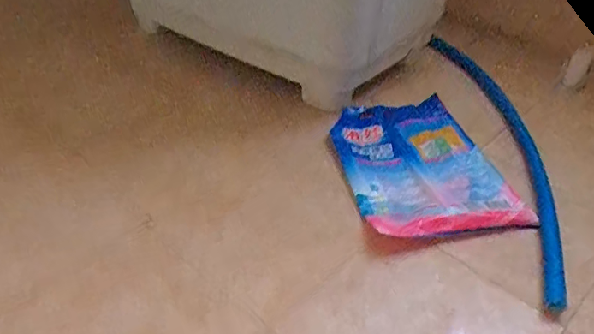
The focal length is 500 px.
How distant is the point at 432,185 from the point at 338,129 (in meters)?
0.242

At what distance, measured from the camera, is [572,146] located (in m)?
1.127

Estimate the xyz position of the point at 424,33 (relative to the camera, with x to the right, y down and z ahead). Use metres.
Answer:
(0.323, -0.338, 1.271)

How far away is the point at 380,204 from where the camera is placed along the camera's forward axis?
35.28 inches

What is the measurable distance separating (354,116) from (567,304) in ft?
1.818

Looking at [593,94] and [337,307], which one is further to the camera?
[593,94]

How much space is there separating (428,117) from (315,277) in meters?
0.517

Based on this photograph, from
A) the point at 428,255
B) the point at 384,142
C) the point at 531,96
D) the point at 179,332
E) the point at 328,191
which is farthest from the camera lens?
the point at 531,96

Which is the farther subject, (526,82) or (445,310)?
(526,82)

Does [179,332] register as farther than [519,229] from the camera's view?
No

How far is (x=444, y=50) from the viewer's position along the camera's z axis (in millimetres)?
1303

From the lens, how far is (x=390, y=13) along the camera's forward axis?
1120 millimetres

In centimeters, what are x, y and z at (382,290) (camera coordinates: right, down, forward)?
(13.1, 19.0, 76.9)

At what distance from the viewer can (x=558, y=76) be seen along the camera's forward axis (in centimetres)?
130.2

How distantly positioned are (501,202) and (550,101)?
0.498 metres

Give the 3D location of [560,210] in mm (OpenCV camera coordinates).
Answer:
(487, 80, 927)

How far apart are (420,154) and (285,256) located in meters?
0.385

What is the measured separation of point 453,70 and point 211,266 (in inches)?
32.37

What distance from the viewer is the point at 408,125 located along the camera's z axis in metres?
1.113

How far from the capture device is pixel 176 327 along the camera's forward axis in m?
0.734

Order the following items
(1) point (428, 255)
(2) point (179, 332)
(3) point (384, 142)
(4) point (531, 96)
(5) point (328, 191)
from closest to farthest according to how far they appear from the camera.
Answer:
1. (2) point (179, 332)
2. (1) point (428, 255)
3. (5) point (328, 191)
4. (3) point (384, 142)
5. (4) point (531, 96)

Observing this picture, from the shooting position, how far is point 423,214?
2.833 ft

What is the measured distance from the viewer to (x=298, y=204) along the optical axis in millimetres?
923
